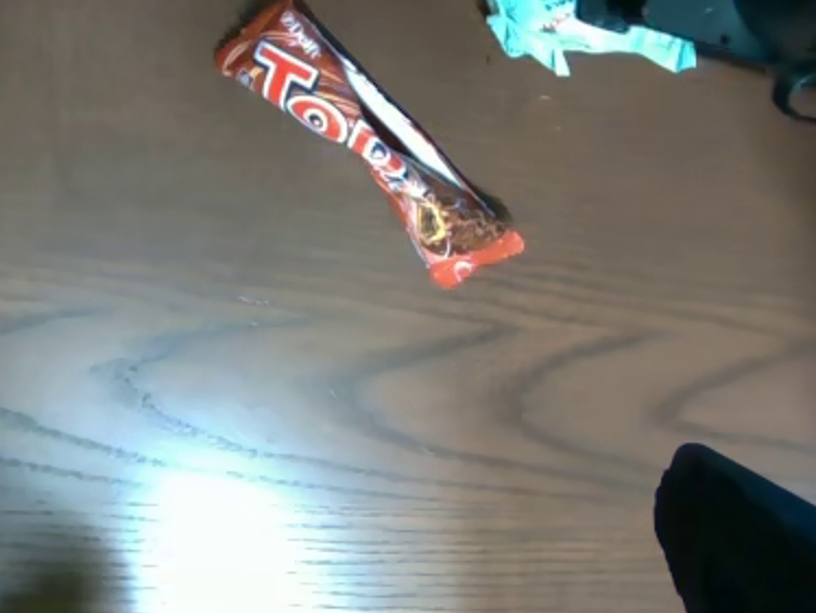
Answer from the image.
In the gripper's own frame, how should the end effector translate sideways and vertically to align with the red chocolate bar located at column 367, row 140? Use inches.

right by 0.9 inches, down by 1.4 inches

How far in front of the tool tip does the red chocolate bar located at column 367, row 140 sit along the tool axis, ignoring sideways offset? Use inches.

9.6 inches

